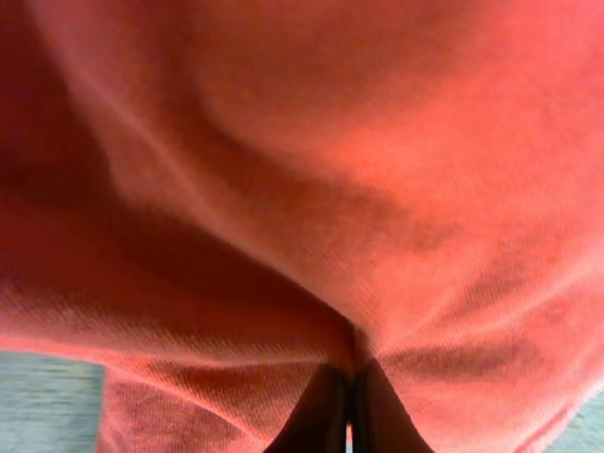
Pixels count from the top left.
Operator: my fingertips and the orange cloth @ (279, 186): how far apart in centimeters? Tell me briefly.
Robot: Estimated at 4.6 centimetres.
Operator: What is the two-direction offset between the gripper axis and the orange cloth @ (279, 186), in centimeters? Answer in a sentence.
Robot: It's 1.5 centimetres to the left and 4.1 centimetres up.
